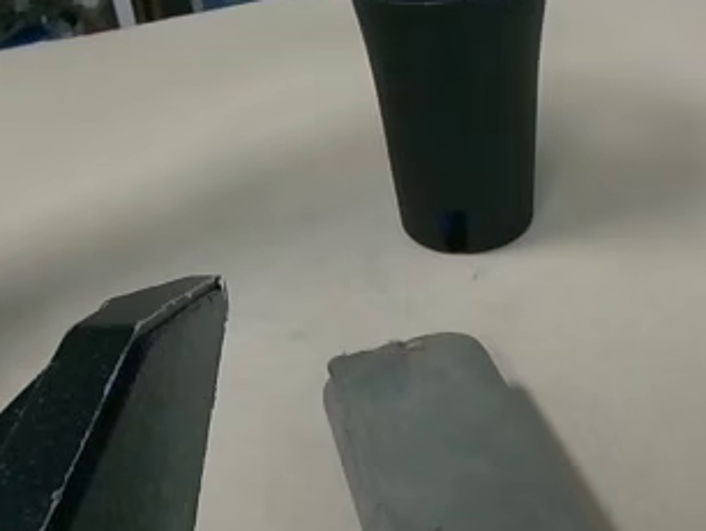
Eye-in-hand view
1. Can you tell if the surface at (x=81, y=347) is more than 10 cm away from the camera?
no
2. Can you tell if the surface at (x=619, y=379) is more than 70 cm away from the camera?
no
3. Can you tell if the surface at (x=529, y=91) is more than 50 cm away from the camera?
no
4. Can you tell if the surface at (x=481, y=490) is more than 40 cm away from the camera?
no
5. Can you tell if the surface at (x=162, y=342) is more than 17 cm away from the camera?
no
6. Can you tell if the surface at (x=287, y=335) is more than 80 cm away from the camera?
no
